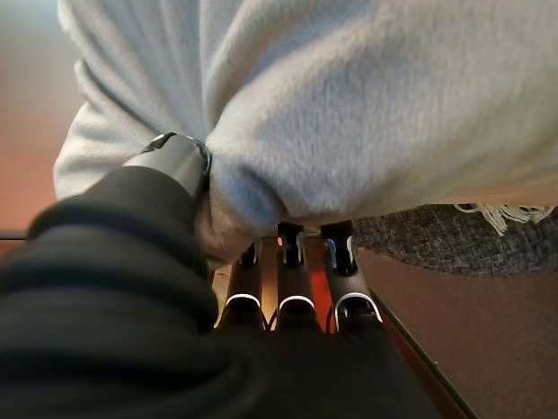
I need to know which of the spot at pixel [77, 131] and the cushion at pixel [370, 109] is farther from the camera.
Answer:
The spot at pixel [77, 131]
how much further is the spot at pixel [130, 37] than the spot at pixel [102, 363] from the cam
Use inches. Roughly is fine.
Answer:
2 inches
What is the depth value of the spot at pixel [483, 25]? Use inches. Roughly is fine.
Answer:
2 inches
Find the real distance, not the image one, between the spot at pixel [102, 363] and the spot at pixel [283, 174]. Use inches. Roughly is fine.
Answer:
2 inches
How far back from the lens is the spot at pixel [283, 174]? Use inches. Roughly is fine.
Answer:
3 inches
distance from camera to the spot at pixel [272, 31]? Use inches. Roughly is fine.
Answer:
3 inches
